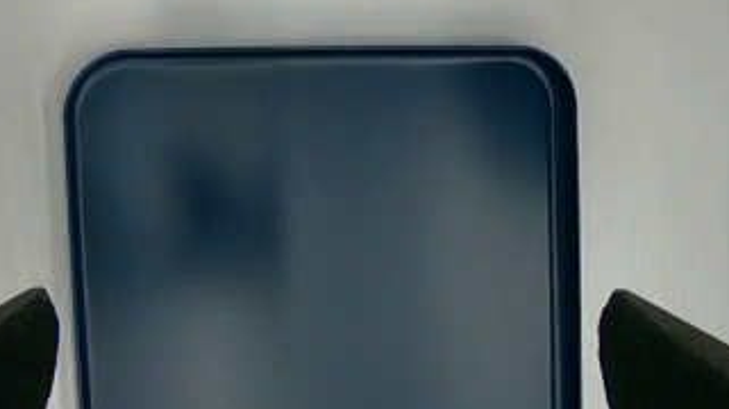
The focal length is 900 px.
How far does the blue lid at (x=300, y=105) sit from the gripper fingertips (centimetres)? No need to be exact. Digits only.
18
